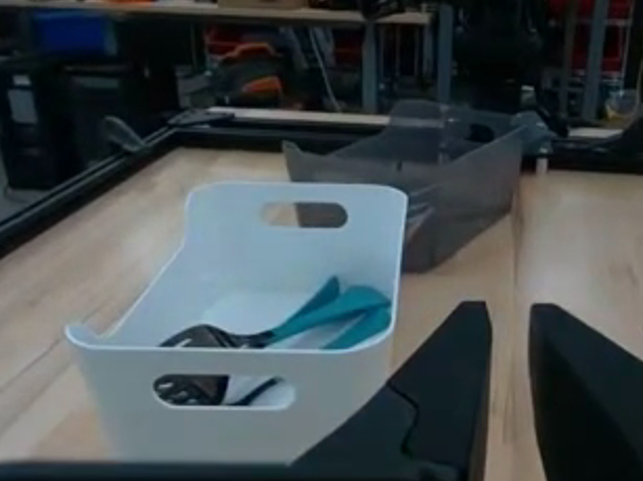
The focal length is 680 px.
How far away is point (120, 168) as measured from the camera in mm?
730

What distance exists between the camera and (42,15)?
324.2cm

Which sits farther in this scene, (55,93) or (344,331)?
(55,93)

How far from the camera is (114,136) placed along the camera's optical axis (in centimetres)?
76.4

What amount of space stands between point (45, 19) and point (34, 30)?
0.08 m

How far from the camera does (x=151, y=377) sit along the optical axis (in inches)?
11.85

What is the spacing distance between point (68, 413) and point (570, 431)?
0.35 meters

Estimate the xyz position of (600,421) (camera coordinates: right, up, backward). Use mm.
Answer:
(29, -19, -68)

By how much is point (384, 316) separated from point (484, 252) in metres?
0.14

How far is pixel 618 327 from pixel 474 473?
40.0cm

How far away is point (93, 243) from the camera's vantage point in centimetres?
58.5

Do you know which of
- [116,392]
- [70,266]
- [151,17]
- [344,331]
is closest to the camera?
[116,392]

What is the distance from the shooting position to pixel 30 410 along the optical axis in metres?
0.39

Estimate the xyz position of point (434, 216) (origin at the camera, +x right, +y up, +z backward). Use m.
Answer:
(0.085, 0.018, -0.501)

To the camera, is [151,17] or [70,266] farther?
[151,17]

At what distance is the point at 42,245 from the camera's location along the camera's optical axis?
23.21 inches

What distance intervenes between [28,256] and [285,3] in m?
2.51

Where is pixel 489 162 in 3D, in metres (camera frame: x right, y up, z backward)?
(0.140, 0.066, -0.554)

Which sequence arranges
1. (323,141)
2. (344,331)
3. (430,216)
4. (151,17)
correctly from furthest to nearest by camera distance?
(151,17), (323,141), (430,216), (344,331)

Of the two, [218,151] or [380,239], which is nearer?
[380,239]

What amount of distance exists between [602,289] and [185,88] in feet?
10.17

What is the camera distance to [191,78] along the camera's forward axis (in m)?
3.52

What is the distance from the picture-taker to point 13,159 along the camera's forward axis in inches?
127.02
